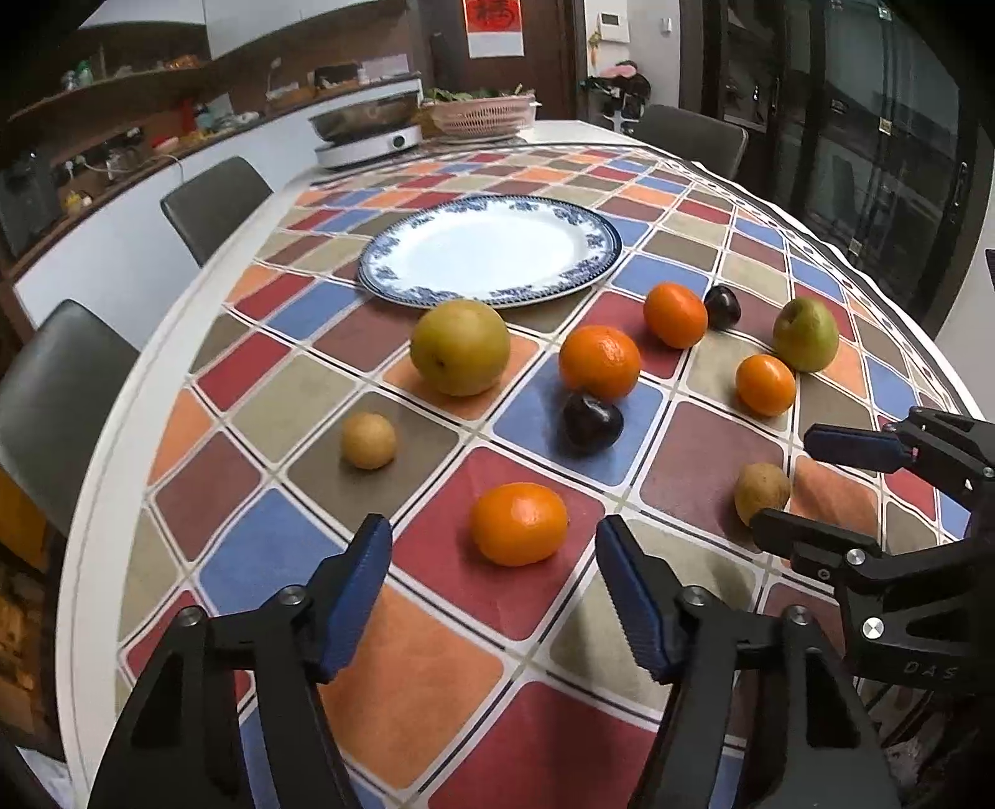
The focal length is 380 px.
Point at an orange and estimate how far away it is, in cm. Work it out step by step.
Pixel: (520, 524)
Edges: (469, 532), (567, 516)
Apparent span = √((567 − 469)² + (532 − 516)²) = 99 px
Real span ≈ 3.6 cm
Distance from the camera = focal length × real span ÷ apparent span = 380 × 3.6 ÷ 99 = 13.8 cm
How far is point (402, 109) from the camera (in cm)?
58.0
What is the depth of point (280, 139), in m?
1.282
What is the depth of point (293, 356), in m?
0.237
